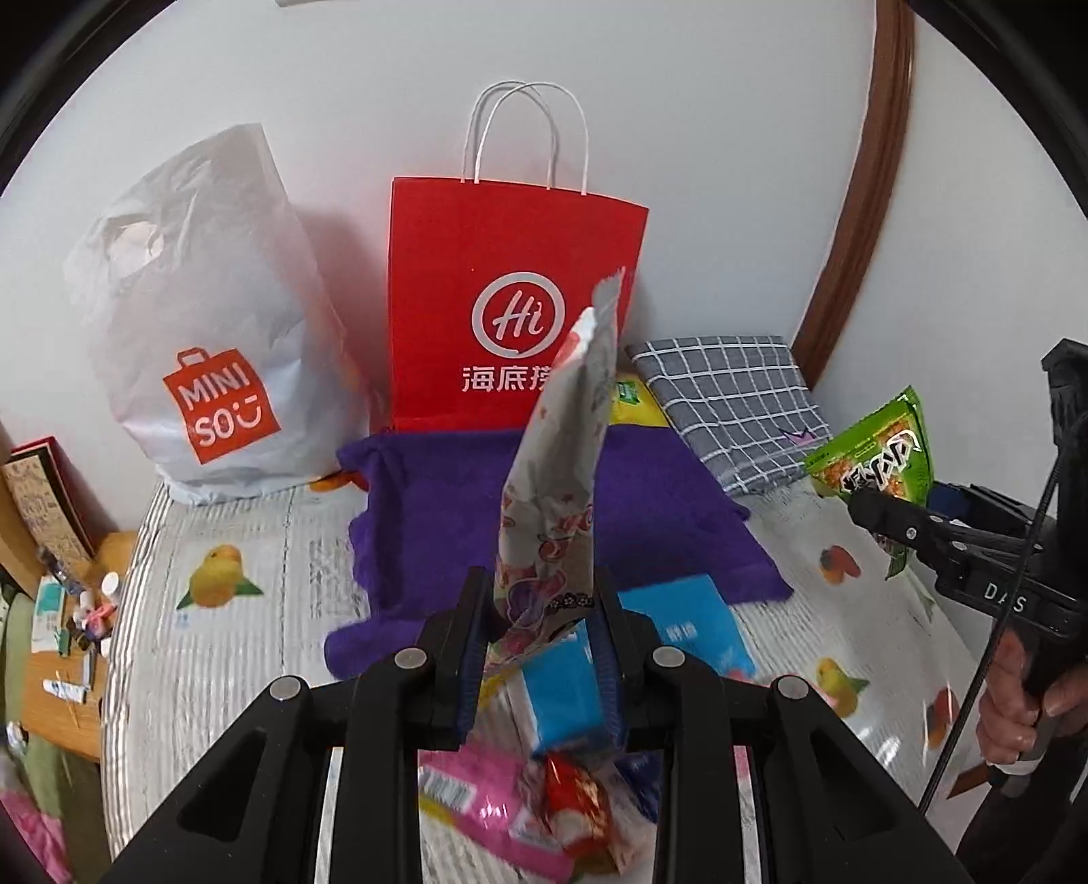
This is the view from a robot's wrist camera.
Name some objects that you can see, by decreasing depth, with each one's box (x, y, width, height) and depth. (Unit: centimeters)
gray checkered cloth: [626, 336, 204, 157]; 52.7 cm
yellow snack package: [609, 373, 60, 54]; 47.9 cm
purple cloth: [325, 425, 467, 254]; 36.2 cm
red paper bag: [389, 152, 259, 279]; 31.8 cm
blue snack package: [515, 575, 240, 181]; 19.8 cm
blue snack package: [614, 751, 49, 72]; 19.3 cm
red snack package: [545, 754, 67, 106]; 15.6 cm
pink snack package: [418, 744, 156, 138]; 14.7 cm

